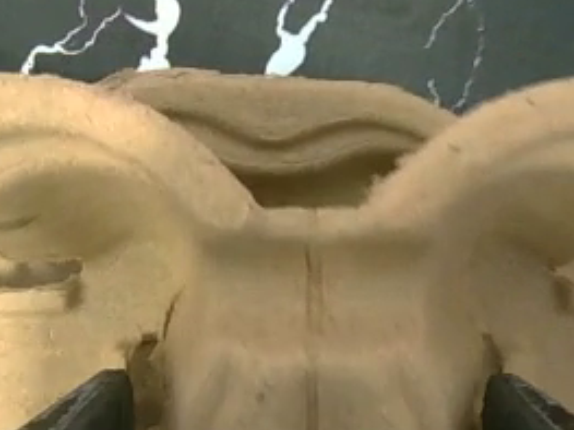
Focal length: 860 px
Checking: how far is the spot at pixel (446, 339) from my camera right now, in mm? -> 116 mm
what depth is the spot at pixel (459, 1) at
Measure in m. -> 0.227 m
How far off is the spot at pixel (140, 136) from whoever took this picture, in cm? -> 11.3 cm
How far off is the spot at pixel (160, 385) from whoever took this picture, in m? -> 0.151 m
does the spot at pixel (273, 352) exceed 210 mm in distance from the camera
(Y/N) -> N
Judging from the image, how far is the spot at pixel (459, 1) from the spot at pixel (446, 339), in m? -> 0.135 m
